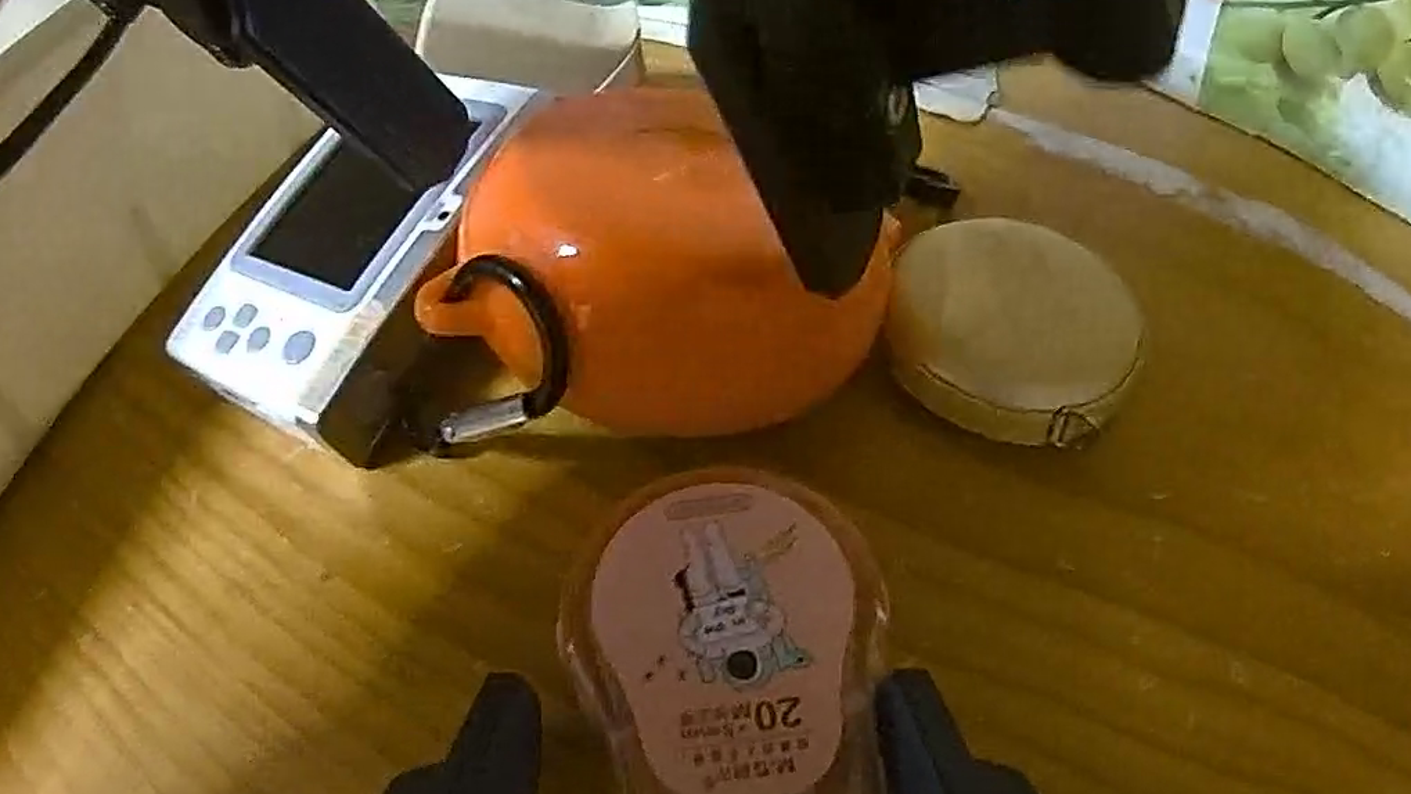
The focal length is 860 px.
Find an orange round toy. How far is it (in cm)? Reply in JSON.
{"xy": [625, 196], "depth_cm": 12.9}
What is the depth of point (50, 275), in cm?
15.5
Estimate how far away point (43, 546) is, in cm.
15.2
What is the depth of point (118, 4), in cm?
9.3
